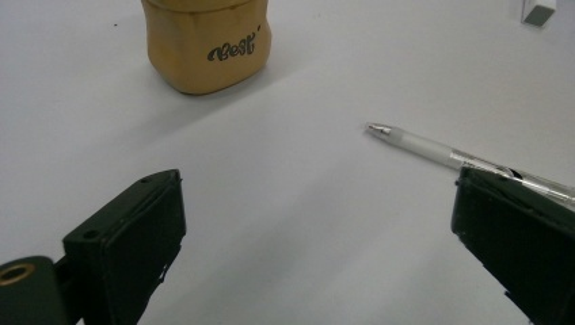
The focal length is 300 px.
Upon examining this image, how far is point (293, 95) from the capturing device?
214mm

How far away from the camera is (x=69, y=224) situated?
0.500 ft

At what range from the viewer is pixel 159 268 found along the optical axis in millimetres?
76

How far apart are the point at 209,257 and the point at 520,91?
0.864 ft

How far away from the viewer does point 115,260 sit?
0.061 metres

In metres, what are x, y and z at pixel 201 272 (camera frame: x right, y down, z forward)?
(-0.042, 0.054, 0.144)

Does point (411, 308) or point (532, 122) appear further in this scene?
point (532, 122)

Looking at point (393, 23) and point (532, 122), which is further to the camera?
point (393, 23)

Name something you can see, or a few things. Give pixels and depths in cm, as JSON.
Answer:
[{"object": "cup", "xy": [206, 44], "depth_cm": 17.2}]

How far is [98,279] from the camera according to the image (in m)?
0.058

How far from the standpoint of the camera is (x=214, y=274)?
144 millimetres

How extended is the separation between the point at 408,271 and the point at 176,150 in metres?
0.148

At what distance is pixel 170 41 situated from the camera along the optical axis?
17.3 centimetres

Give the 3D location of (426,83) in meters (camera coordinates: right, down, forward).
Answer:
(0.110, -0.063, 0.232)

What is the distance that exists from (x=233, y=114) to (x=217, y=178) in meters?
0.050

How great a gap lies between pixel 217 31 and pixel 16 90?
0.150m

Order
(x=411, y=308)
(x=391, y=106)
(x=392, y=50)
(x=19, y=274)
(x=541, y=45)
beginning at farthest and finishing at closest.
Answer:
(x=541, y=45), (x=392, y=50), (x=391, y=106), (x=411, y=308), (x=19, y=274)

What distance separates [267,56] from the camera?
0.217 meters
